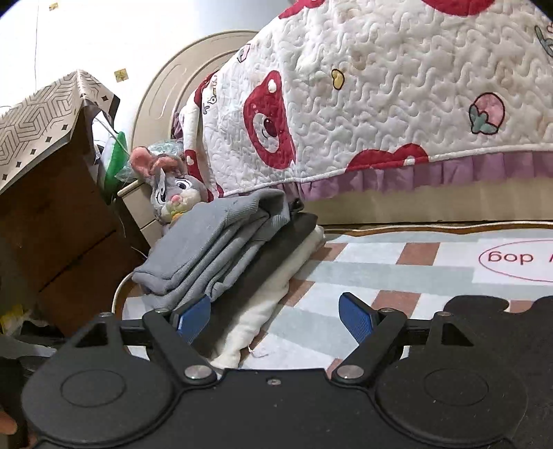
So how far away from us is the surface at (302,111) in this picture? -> About 496 mm.
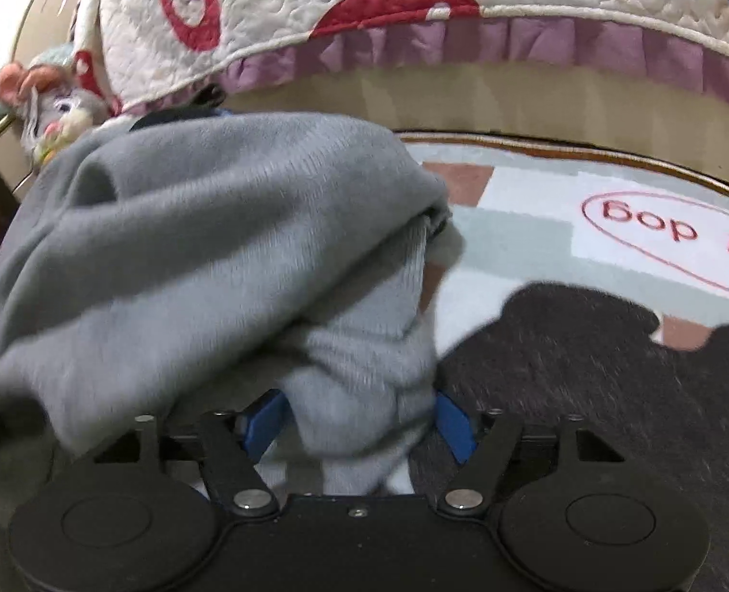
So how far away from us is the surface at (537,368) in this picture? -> About 154 mm.
